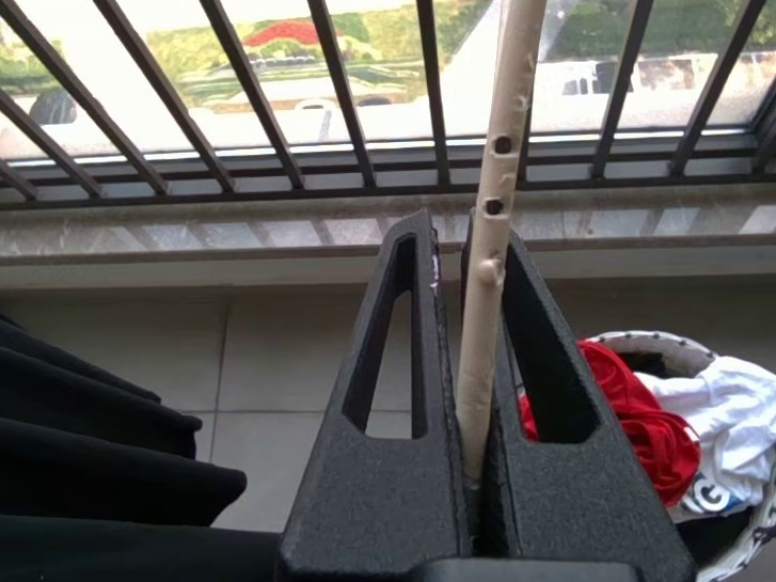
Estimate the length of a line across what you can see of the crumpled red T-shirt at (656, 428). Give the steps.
True span ≈ 19.8 cm
Opposite edges: (615, 353), (688, 487)
Span in the image = sqrt((688 - 615)^2 + (487 - 353)^2) = 153 px
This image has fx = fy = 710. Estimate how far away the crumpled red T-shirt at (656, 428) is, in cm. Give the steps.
Depth = focal length * true span / span in the image = 710 * 19.8 / 153 = 91.9 cm
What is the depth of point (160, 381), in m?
1.47
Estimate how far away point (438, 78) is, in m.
0.95
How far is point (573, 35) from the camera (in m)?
0.91
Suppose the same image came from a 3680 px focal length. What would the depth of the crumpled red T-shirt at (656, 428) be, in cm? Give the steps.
Depth = focal length * true span / span in the image = 3680 * 19.8 / 153 = 476.2 cm
